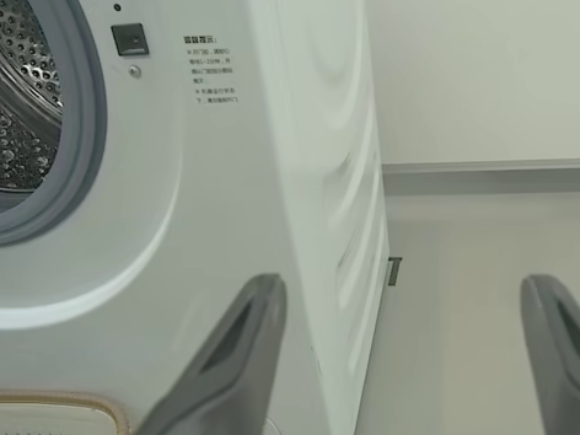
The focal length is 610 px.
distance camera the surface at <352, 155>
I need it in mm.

Approx. 670 mm.

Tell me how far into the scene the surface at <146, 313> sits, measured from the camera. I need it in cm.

Approx. 52.7 cm.

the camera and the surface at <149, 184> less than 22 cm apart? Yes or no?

No.

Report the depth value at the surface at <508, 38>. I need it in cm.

Approx. 94.8 cm.

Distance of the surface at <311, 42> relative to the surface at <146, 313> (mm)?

Approx. 263 mm.

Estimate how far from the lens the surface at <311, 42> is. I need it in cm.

Approx. 50.5 cm.

